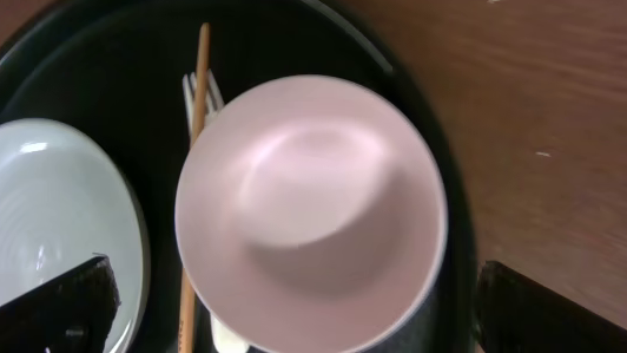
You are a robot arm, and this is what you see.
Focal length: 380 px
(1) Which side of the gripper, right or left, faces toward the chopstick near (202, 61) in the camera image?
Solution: Left
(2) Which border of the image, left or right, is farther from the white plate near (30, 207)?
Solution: Right
